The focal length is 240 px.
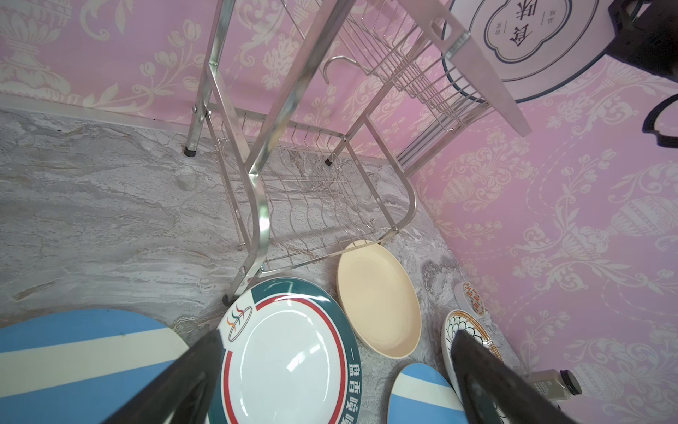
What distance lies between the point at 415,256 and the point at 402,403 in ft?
1.064

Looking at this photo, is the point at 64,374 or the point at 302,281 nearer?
the point at 64,374

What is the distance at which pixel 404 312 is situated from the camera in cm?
47.3

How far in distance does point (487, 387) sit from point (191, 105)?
49.1 cm

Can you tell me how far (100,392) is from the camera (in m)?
0.200

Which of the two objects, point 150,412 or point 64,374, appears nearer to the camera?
point 150,412

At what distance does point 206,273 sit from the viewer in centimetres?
30.2

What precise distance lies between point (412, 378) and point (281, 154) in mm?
463

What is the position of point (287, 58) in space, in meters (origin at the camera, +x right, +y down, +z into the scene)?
(-0.085, -0.241, 0.411)

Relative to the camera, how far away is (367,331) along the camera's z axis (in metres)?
0.399

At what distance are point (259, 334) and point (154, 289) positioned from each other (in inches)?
4.95

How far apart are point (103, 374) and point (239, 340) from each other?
0.373 feet

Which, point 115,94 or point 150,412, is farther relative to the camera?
point 115,94

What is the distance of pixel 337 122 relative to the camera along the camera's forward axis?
1.963 feet

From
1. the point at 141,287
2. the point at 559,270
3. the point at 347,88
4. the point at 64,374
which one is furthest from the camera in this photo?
the point at 559,270

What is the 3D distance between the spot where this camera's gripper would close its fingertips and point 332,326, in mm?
283

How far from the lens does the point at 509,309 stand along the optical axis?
0.714 meters

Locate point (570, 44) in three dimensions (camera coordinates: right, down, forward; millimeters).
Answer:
(270, -176, 274)

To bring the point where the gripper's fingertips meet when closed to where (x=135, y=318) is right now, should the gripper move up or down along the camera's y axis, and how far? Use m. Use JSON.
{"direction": "down", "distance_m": 0.050}

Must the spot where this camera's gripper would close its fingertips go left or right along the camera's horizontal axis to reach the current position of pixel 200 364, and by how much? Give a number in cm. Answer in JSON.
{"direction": "left", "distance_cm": 4.4}

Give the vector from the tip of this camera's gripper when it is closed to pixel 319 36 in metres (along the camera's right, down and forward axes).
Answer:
(-0.010, -0.150, 0.054)

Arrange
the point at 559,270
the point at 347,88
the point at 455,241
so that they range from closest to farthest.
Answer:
the point at 347,88 < the point at 559,270 < the point at 455,241

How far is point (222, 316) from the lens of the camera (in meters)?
0.288

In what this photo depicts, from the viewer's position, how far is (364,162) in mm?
739

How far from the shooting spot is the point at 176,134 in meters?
0.386

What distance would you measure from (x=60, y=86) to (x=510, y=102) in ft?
1.744

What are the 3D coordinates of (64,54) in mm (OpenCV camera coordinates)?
(-329, -173, 287)
